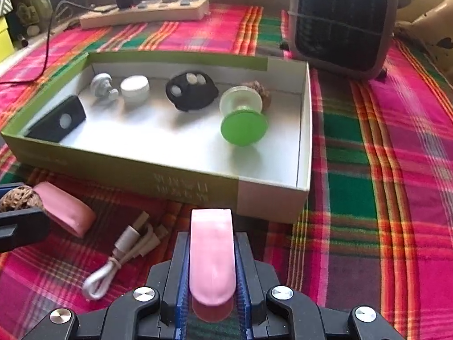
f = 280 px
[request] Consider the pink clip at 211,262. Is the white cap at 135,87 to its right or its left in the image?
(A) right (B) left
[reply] B
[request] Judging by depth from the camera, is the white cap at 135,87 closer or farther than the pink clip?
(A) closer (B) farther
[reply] B
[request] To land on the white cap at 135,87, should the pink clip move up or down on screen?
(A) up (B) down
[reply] A
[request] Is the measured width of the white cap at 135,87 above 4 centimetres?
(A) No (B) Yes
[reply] A
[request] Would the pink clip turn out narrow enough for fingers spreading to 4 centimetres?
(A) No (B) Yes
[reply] B
